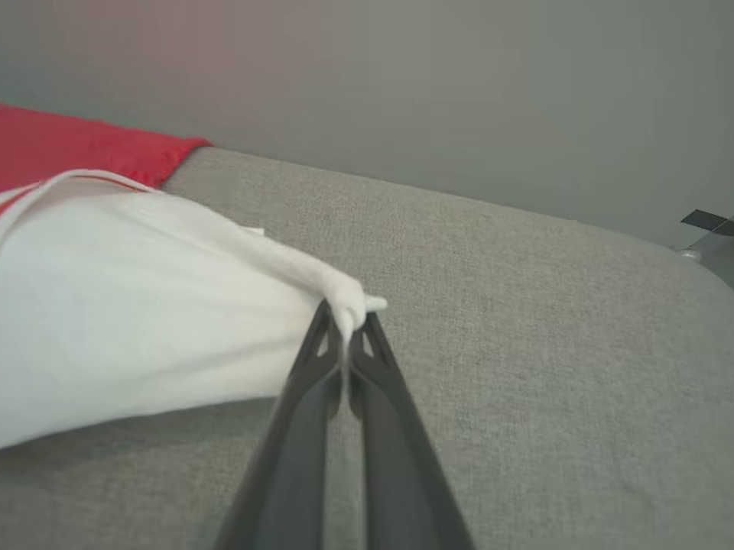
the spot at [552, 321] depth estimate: 21.3 centimetres
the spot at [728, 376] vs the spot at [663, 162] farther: the spot at [663, 162]
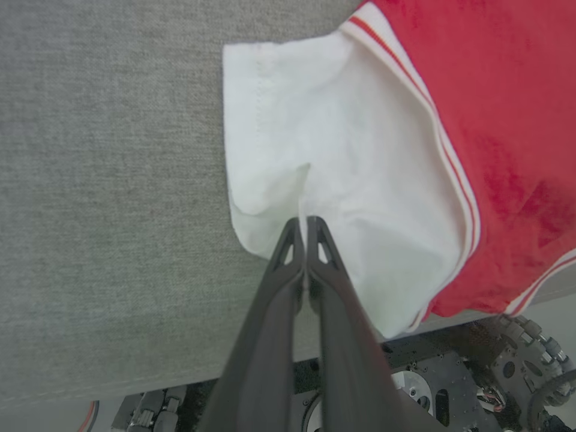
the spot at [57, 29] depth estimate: 9.6 centimetres
